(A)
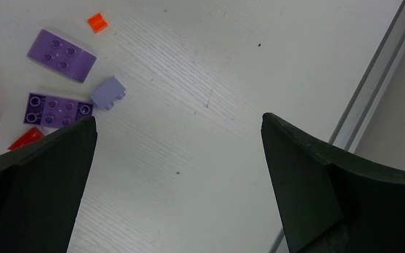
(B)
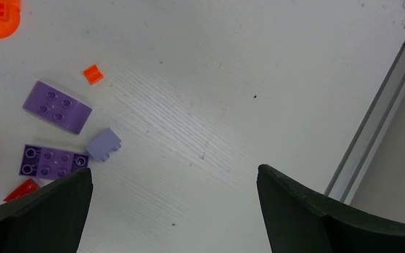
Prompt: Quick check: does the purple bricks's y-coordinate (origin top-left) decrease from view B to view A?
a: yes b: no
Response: a

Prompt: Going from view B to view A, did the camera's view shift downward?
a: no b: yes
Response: b

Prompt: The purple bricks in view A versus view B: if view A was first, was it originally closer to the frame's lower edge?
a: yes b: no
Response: b

